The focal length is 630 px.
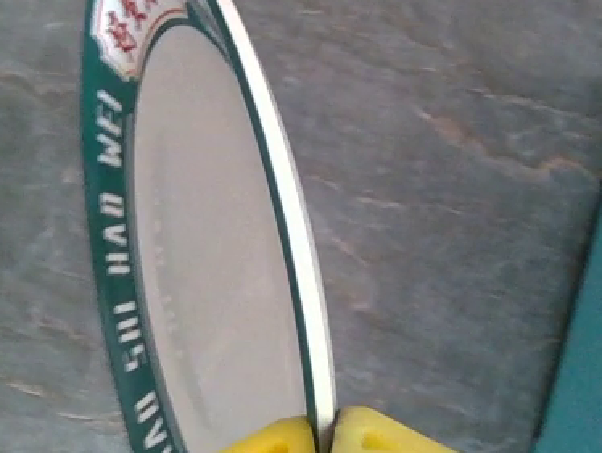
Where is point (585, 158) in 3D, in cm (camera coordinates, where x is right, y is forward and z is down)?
(17.2, 37.4, -4.1)

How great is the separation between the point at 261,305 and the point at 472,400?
0.840 ft

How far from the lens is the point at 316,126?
0.296 meters

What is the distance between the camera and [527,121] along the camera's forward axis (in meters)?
0.351

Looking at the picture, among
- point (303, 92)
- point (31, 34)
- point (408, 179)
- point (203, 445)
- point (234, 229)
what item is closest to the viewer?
point (234, 229)

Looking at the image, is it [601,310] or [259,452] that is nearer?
[259,452]

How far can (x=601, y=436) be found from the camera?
0.345m

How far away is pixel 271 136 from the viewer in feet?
0.305

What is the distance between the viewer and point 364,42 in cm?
30.0

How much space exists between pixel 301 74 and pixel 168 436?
169 millimetres

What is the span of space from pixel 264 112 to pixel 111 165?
121mm

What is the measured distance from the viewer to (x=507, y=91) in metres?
0.342

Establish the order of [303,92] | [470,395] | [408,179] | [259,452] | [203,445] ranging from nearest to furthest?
[259,452]
[203,445]
[303,92]
[408,179]
[470,395]

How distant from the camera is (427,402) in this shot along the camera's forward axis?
0.346 meters

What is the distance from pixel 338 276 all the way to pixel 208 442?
14.9 cm

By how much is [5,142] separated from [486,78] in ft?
0.773

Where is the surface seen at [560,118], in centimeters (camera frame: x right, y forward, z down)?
(15.2, 36.2, -6.3)

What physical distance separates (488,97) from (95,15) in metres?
0.223

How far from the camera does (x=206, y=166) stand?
0.507 feet

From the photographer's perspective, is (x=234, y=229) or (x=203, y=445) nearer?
(x=234, y=229)

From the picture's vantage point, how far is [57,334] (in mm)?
259

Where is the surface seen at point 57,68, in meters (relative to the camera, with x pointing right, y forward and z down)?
(-0.094, 0.246, -0.061)

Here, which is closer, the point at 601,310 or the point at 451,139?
the point at 451,139
